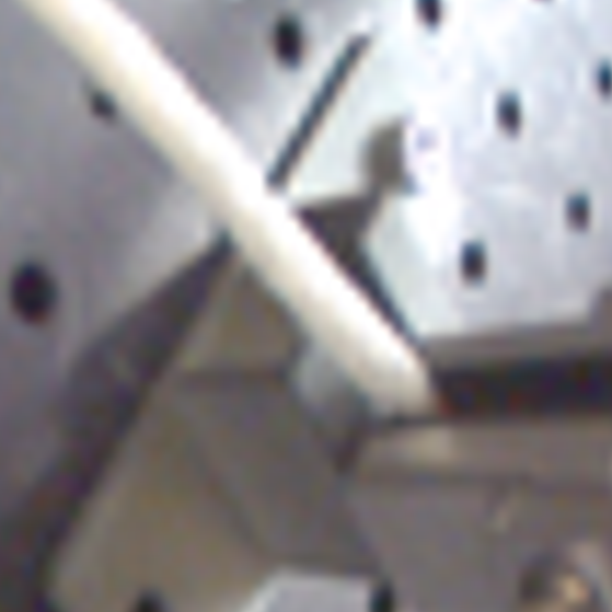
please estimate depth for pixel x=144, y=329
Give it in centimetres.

About 17.0 cm from the camera.

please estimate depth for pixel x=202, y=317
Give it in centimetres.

About 17.4 cm from the camera.

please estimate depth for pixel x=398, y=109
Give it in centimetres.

About 20.3 cm from the camera.

